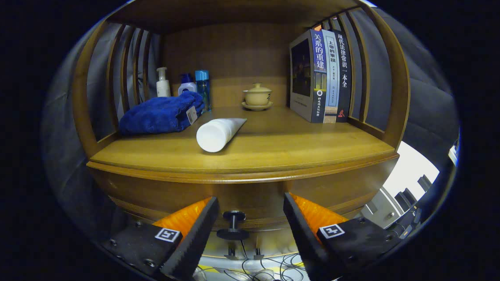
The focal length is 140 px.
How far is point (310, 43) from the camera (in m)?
0.222
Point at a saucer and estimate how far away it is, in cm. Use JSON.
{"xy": [256, 108], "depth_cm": 40.6}
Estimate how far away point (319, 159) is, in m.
0.156
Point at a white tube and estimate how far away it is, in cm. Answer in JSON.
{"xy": [216, 131], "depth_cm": 16.4}
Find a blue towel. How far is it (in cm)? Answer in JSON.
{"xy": [158, 116], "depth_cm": 23.6}
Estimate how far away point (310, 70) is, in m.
0.259
